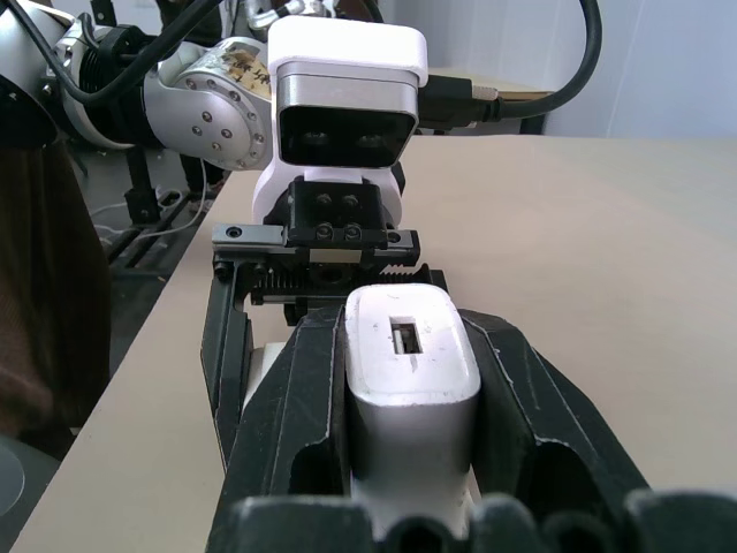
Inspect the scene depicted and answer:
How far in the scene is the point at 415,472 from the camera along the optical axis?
0.242ft

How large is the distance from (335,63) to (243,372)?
88 mm

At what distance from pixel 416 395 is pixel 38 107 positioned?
0.884 feet

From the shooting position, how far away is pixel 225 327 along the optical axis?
0.442 ft

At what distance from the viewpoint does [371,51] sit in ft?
0.40

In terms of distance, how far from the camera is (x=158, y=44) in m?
0.18

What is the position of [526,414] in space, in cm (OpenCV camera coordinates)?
(2.2, 1.9, 6.1)

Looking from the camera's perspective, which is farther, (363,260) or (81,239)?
(81,239)

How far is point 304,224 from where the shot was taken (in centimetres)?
15.5

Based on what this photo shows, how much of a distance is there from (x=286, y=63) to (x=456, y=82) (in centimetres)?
5.5

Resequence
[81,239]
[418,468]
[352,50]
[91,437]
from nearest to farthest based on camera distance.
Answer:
[418,468], [352,50], [91,437], [81,239]

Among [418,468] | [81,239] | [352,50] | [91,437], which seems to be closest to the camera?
[418,468]

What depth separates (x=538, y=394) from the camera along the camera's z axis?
0.06m

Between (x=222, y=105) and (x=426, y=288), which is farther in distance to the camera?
(x=222, y=105)

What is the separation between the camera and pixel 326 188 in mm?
170

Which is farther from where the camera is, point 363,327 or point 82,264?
point 82,264

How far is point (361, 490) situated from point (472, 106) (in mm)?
120

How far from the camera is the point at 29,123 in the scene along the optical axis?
247mm

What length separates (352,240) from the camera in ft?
0.51

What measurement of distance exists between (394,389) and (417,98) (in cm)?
9.3

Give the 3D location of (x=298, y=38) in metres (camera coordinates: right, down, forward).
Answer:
(-0.017, -0.064, 0.122)

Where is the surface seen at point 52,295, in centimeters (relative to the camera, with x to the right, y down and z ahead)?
(-53.9, 3.5, 78.2)
